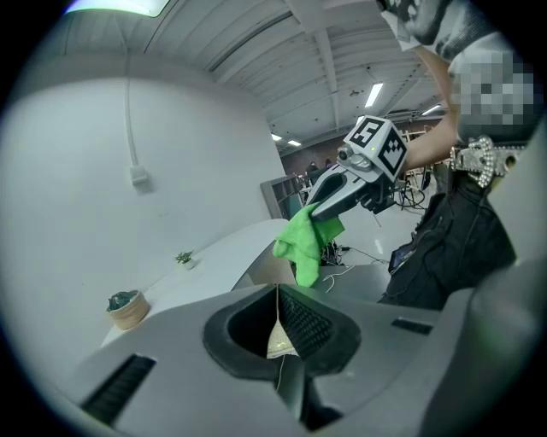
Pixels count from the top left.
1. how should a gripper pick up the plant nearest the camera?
Grip the pot gently, keep it upright
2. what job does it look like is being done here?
Probably wiping the white surface with a cloth
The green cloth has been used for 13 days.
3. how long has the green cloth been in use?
13 days
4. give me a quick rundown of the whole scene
A person in dark trousers and a studded belt stands on the right, using a hand-held gripper with black-and-white markers to hold a bright green cloth. On the left, two small potted plants sit on a white surface along a plain white wall. The room has a pale ribbed ceiling with strip lights, and there's clutter in the background.
5. From this vantage point, how far off is the point located at (222, 256), in centimeters?
61 centimetres
6. Please tell me the depth of the surface at (265, 106) as seen from the camera. [centimeters]
209 centimetres
7. Depth order question: does the point located at (302, 247) come after the tiny plant located at (184, 258) going away from the camera? Return a boolean.
false
